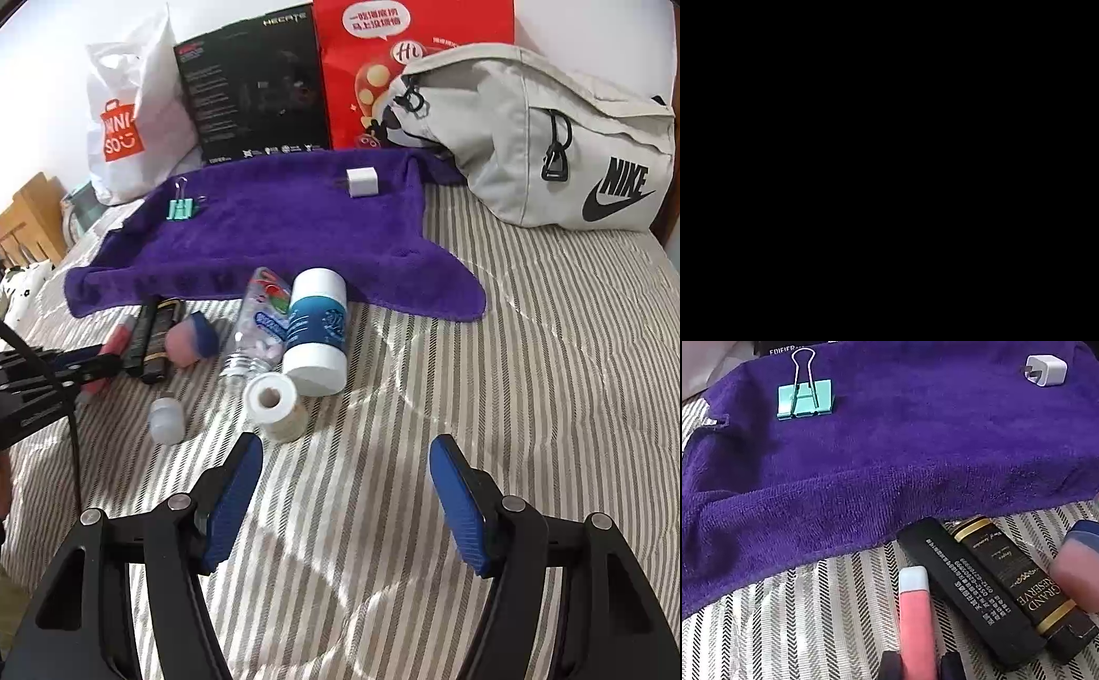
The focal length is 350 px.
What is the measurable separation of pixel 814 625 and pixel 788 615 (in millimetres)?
14

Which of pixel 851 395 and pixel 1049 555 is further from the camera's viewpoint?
pixel 851 395

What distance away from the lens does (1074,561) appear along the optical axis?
0.430ft

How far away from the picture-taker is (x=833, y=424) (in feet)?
0.77

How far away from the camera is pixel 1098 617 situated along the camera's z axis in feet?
0.42

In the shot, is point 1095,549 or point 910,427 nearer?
point 1095,549

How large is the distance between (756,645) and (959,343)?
30.3cm

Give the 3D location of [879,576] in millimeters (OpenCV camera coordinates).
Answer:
(-5, 29, 151)

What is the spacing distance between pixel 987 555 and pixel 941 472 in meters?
0.04

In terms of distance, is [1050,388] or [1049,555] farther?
[1050,388]

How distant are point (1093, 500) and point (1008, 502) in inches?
2.45

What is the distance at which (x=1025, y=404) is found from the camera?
0.842 feet

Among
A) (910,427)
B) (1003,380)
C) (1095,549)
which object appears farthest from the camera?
(1003,380)

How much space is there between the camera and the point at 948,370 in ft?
0.98

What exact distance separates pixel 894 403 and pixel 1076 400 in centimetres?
16.6

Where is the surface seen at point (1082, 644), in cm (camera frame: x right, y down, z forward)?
(7.5, 4.9, 11.1)

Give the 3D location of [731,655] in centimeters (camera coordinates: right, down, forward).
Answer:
(-6.9, 5.8, 12.5)

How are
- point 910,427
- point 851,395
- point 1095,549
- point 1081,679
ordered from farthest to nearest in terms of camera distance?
point 851,395
point 910,427
point 1095,549
point 1081,679

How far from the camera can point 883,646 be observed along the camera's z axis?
0.13m

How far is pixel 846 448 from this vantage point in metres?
0.21

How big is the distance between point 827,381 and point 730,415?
0.08 meters

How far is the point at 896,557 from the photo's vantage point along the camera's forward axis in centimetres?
15.8

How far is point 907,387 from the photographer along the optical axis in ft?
0.91
